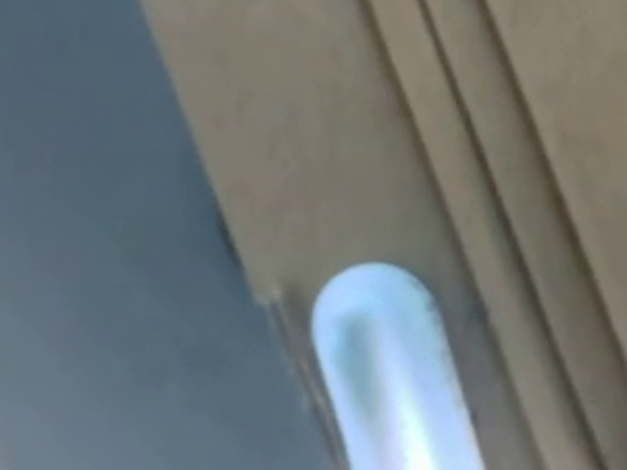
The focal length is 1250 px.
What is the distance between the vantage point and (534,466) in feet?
0.46

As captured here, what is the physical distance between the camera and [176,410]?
0.533 ft

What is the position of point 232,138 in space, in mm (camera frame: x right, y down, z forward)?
(-10, -12, 151)

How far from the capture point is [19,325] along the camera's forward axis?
0.567 feet

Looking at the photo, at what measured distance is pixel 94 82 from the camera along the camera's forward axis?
0.16 m

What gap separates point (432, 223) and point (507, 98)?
16 millimetres

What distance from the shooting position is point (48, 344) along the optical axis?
17.1 cm

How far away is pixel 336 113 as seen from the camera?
145 millimetres

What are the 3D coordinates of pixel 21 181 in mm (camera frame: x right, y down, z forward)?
(-39, -7, 170)

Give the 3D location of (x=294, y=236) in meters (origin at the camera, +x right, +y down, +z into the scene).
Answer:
(-0.002, 0.000, 0.149)

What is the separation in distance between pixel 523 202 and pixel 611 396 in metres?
0.02

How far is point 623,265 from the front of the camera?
0.434 feet

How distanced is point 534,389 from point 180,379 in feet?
0.16

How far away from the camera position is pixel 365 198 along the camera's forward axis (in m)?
0.14

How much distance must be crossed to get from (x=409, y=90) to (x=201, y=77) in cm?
2.7

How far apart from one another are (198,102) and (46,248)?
0.03 meters

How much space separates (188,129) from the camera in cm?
15.7

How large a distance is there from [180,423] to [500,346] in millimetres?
46
